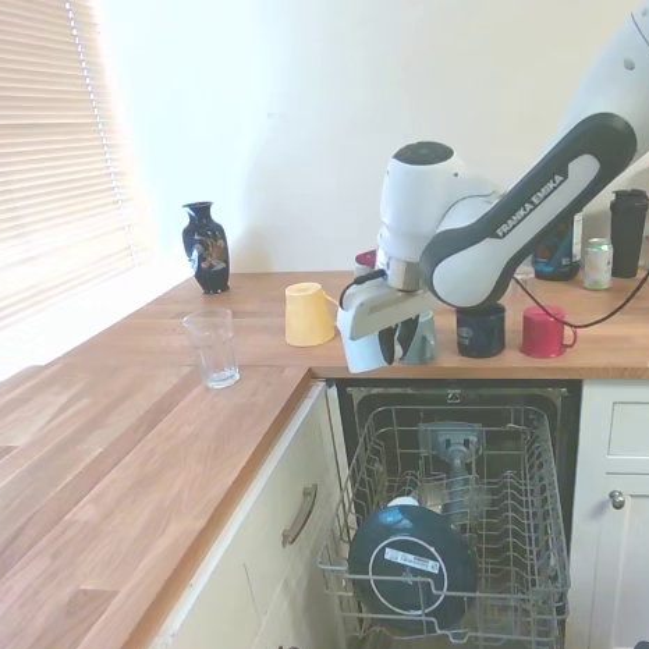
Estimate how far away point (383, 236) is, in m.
0.711
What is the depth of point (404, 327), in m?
0.839
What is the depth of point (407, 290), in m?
0.752
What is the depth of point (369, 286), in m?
0.733
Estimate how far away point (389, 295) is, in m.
0.749
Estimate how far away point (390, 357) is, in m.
0.861
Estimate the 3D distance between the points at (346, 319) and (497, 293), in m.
0.233
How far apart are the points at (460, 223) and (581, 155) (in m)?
0.150
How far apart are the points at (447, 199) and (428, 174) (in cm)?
4.3
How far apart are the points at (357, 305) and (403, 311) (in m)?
0.091
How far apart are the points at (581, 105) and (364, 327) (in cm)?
38.8
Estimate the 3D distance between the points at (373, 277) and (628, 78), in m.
0.368
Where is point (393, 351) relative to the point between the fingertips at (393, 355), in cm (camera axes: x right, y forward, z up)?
0.0, -3.0, 0.8
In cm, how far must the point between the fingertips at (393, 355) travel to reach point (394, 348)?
3.5
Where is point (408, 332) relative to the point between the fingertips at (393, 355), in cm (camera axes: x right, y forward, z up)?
2.4, -3.9, 3.8
